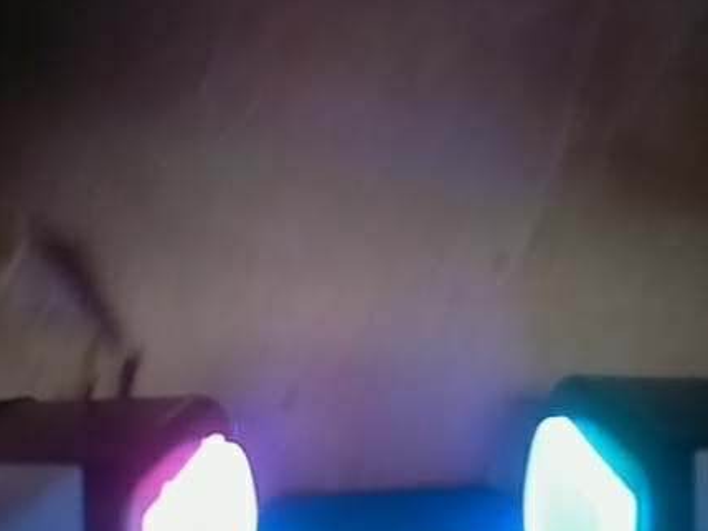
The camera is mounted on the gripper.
Operator: What's the length of the vector from the surface at column 37, row 178 to the surface at column 588, row 25, in centimetres? Answer in a sentence.
Robot: The Euclidean distance from the surface at column 37, row 178 to the surface at column 588, row 25 measures 7.4 cm.
Operator: camera to the surface at column 588, row 25 distance pls
In centimetres, please. Answer in a sentence.
Robot: Seen from the camera, the surface at column 588, row 25 lies at a depth of 7.0 cm.
Operator: Estimate the camera's range to the surface at column 360, row 20. In centimetres, please. Answer in a sentence.
Robot: The photo places the surface at column 360, row 20 at a depth of 6.7 cm.
Operator: Range to the surface at column 228, row 5, in centimetres? Answer in a sentence.
Robot: Along the camera's viewing axis, the surface at column 228, row 5 is 6.7 cm out.
Operator: Checking: how far is the surface at column 533, row 2 from my camera right now, in centimetres? Answer in a sentence.
Robot: From the viewpoint of this photo, the surface at column 533, row 2 is 6.9 cm away.
Operator: At what distance from the camera does the surface at column 347, row 5 appear, in centimetres? Answer in a sentence.
Robot: The distance from the camera to the surface at column 347, row 5 is 6.7 cm.
